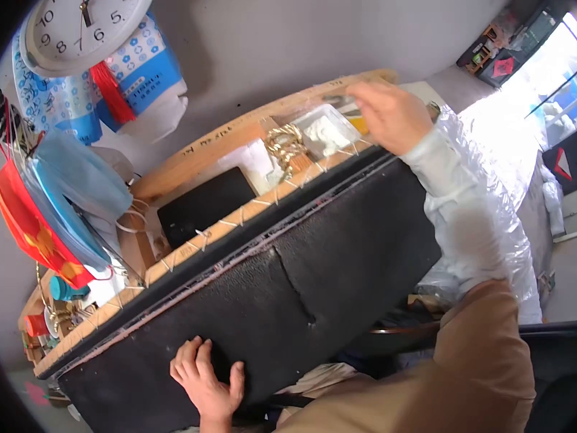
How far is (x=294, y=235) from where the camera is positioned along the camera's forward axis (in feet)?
1.134

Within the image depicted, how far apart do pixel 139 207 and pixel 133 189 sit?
0.105 ft

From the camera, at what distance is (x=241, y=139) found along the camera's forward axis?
1.110 feet

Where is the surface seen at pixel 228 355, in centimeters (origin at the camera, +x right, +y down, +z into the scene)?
(-10.1, 22.2, 29.6)

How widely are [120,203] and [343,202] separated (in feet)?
1.126

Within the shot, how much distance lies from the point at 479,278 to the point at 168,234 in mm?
465

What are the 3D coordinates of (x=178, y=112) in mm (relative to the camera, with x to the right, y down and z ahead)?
(-168, -155, 277)

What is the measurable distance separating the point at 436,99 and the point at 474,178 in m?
0.726

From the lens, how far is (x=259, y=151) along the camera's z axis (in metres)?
0.376

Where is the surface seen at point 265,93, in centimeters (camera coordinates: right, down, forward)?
(-6.3, -31.3, 49.9)

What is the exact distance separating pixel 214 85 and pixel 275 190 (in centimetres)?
30.9

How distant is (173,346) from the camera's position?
285mm

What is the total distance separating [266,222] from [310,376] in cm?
41.6

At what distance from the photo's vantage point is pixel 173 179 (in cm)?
30.9

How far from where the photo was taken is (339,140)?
1.291 ft

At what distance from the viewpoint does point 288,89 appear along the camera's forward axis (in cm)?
52.9

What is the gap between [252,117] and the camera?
0.336 metres

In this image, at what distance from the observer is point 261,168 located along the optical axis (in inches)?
14.72
